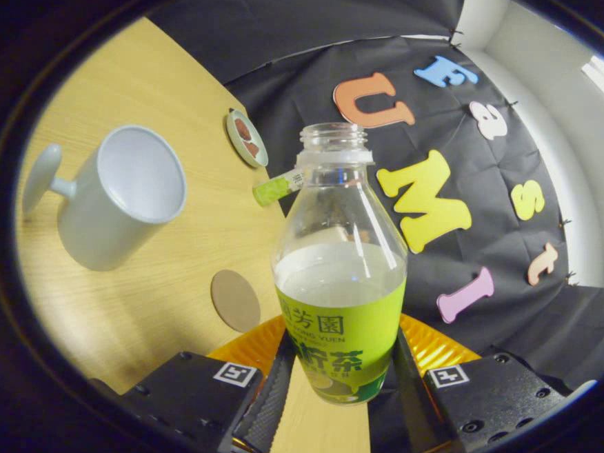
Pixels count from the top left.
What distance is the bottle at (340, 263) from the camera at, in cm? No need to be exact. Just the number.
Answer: 8
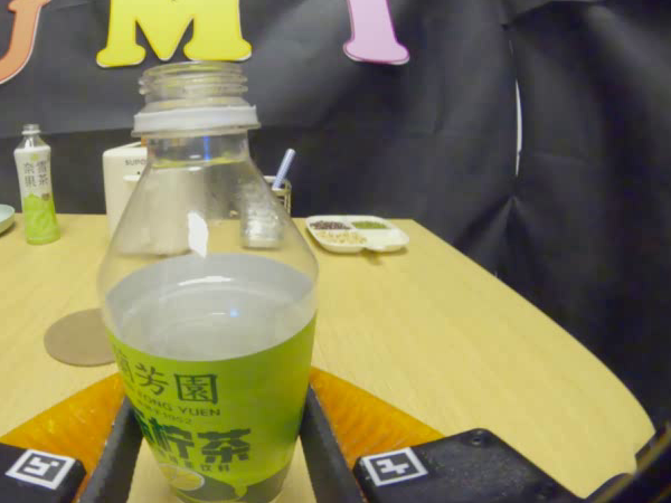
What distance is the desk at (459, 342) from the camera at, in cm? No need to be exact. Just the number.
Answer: 34
